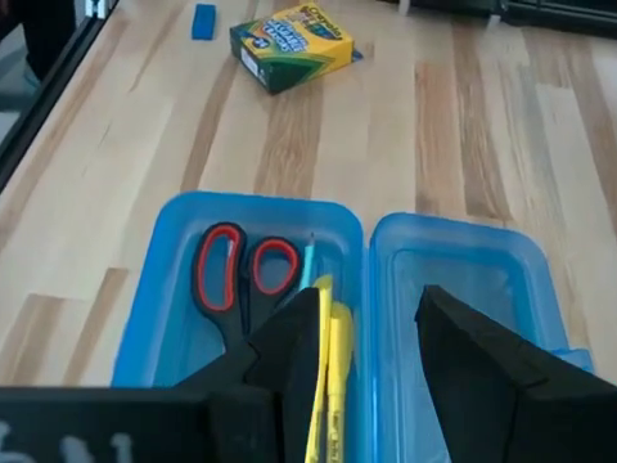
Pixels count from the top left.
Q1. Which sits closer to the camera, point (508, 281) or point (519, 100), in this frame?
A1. point (508, 281)

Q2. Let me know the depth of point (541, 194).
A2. approx. 35.9cm

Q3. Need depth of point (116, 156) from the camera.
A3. approx. 35.2cm

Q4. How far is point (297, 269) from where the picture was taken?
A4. approx. 30.0cm

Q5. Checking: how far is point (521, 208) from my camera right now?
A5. approx. 35.0cm

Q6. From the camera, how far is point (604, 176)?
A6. approx. 37.4cm

